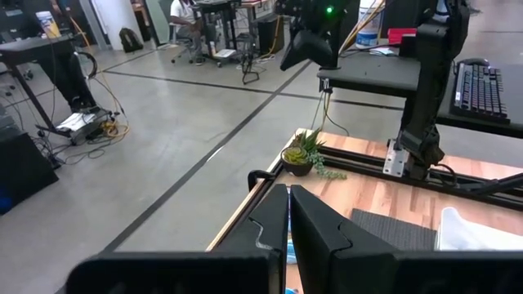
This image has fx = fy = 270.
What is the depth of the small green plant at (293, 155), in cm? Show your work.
True size ≈ 6.8 cm
Endpoints: (283, 155), (306, 155)
Apparent size = 306 − 283 = 23 px
Depth = focal length × true size / apparent size = 270 × 6.8 / 23 = 79.8 cm
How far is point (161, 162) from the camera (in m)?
2.375
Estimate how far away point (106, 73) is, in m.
4.677
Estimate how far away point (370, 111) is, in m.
2.770
